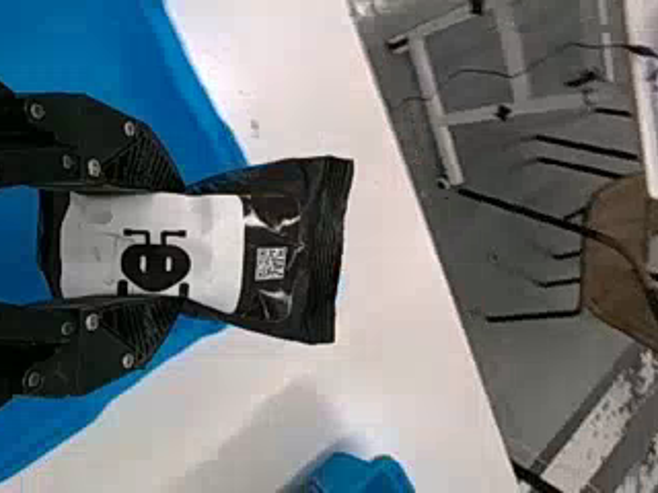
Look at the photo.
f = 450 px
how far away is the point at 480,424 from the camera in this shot 60.9 centimeters
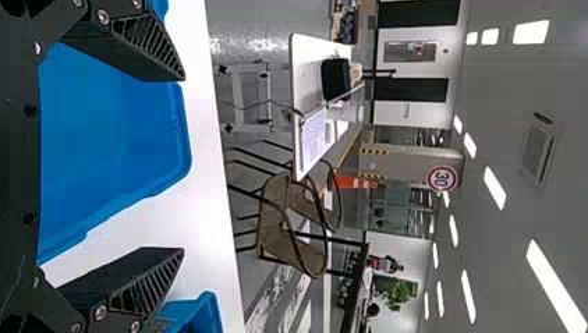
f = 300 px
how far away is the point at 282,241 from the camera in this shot 185.9 centimeters
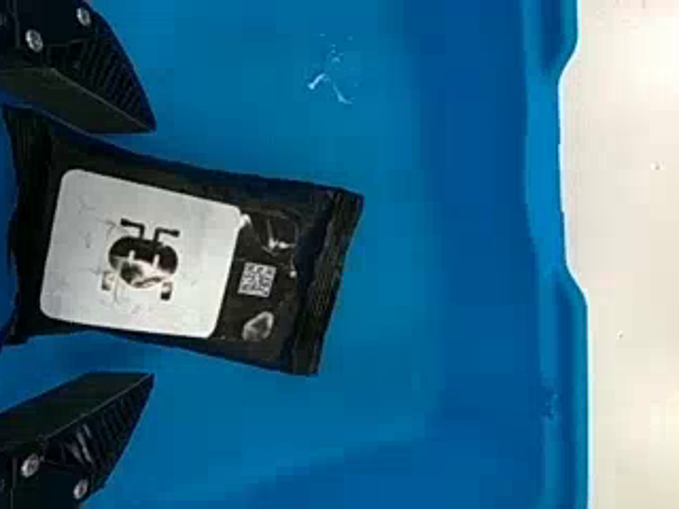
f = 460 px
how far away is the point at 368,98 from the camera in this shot 21.5 centimeters
